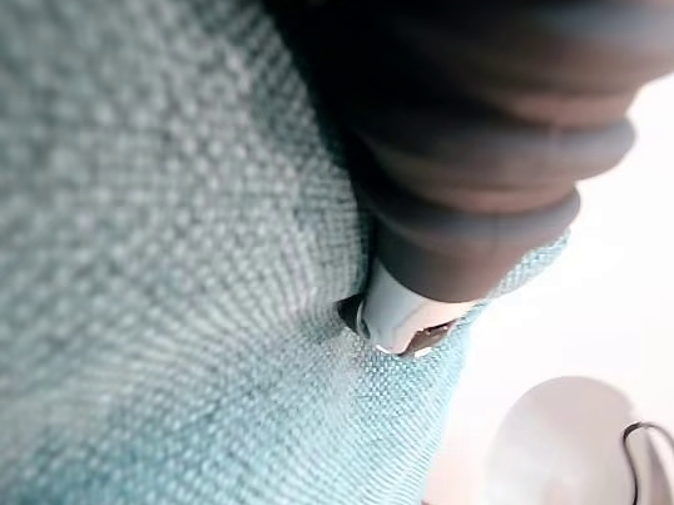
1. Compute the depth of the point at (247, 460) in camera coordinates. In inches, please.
about 3 in
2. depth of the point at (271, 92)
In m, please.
about 0.06 m
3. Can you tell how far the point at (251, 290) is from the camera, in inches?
about 3 in
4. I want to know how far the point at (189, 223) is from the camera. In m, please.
about 0.06 m
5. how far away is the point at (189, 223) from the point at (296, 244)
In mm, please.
about 21 mm
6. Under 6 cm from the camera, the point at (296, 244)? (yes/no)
no
